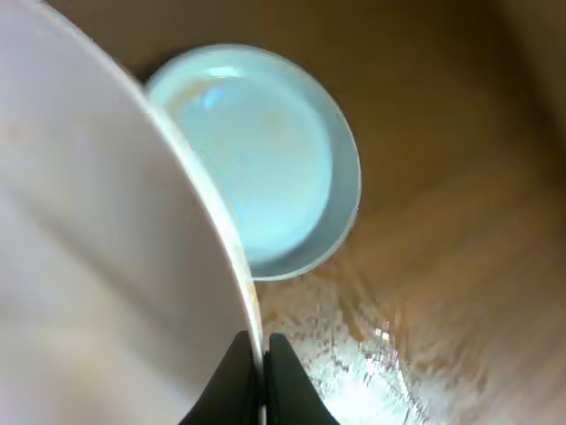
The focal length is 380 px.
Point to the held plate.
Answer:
(39,236)

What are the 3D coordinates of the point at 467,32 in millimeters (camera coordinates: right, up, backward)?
(237, 231, -503)

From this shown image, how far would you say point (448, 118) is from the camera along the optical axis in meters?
0.444

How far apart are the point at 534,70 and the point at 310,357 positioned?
497 mm

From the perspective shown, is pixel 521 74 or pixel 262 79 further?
pixel 521 74

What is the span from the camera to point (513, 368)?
395mm

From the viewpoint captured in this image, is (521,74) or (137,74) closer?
(137,74)

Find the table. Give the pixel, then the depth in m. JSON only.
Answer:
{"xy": [475, 236], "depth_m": 0.416}

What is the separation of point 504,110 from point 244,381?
0.536 m

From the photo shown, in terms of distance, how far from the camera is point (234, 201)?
1.001 feet

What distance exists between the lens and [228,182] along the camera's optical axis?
306mm

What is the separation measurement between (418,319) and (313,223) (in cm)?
13.4

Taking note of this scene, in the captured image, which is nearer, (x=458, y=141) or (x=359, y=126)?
(x=359, y=126)

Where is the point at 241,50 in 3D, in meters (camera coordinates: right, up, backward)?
(-0.035, 0.135, -0.317)

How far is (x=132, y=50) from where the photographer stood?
300mm

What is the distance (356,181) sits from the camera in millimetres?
349

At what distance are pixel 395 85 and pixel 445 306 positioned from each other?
0.234 metres

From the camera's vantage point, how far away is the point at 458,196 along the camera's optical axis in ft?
1.376

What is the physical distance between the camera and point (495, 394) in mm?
377
